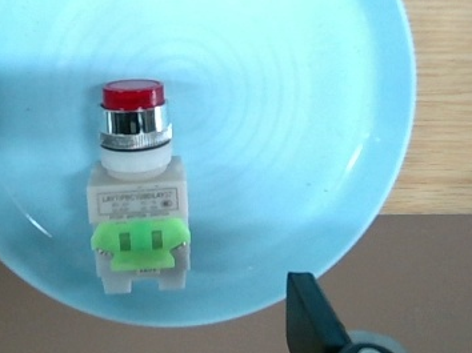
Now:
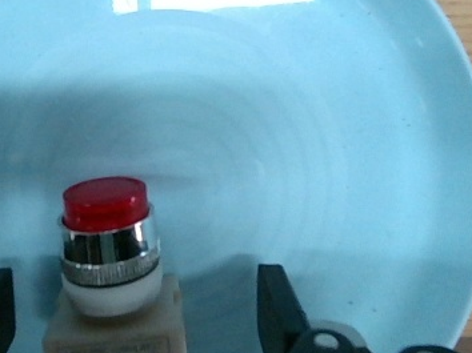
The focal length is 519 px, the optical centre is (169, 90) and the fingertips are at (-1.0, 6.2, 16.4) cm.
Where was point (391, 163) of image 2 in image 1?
[343, 80]
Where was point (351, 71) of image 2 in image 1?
[317, 8]
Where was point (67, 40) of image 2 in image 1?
out of view
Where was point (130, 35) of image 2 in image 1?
out of view
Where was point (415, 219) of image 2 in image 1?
[358, 123]
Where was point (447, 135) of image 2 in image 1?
[384, 61]
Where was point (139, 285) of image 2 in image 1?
[157, 152]
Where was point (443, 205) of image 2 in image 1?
[379, 112]
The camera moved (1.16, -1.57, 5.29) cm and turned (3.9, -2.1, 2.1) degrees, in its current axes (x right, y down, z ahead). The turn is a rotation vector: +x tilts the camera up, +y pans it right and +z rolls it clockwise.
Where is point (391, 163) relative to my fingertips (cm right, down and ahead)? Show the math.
Same point in image 1: (343, 80)
Lens distortion: small
Corrected for the turn = (343, 80) rotated by (-3.9, 2.1, -2.1) degrees = (365, 109)
Disparity in y = 109 - 163 = -54 px
Pixels from centre = 109 - 90 = 19 px
Depth = (focal length * move down - pixels from centre * move ahead) / disparity = (519 * (-1.57) - 19 * 5.29) / (-54) = (-814.83 - 100.51) / (-54) = -915.34 / (-54) = 17.0 cm
Right of the camera = (x - centre x) * depth / focal length = (391 - 169) * 17.0 / 519 = 7.3 cm
Down from the camera = (y - centre y) * depth / focal length = (163 - 90) * 17.0 / 519 = 2.4 cm
Offset = (right, down, depth) - fingertips = (7.3, 2.4, 17.0) - (-1.0, 6.2, 16.4) = (8.3, -3.8, 0.6) cm
Would the fingertips close on that exact spot? no
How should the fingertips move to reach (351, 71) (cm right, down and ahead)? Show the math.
Same point in image 1: (317, 8)
Lens distortion: small
Corrected for the turn = (317, 8) rotated by (-3.9, 2.1, -2.1) degrees = (334, 37)
Disparity in y = 37 - 71 = -34 px
Pixels from centre = 37 - 90 = -53 px
Depth = (focal length * move down - pixels from centre * move ahead) / disparity = (519 * (-1.57) - (-53) * 5.29) / (-34) = (-814.83 - (-280.37)) / (-34) = -534.46 / (-34) = 15.7 cm
Right of the camera = (x - centre x) * depth / focal length = (351 - 169) * 15.7 / 519 = 5.5 cm
Down from the camera = (y - centre y) * depth / focal length = (71 - 90) * 15.7 / 519 = -0.6 cm
Offset = (right, down, depth) - fingertips = (5.5, -0.6, 15.7) - (-1.0, 6.2, 16.4) = (6.5, -6.8, -0.7) cm
Would the fingertips close on that exact spot? no
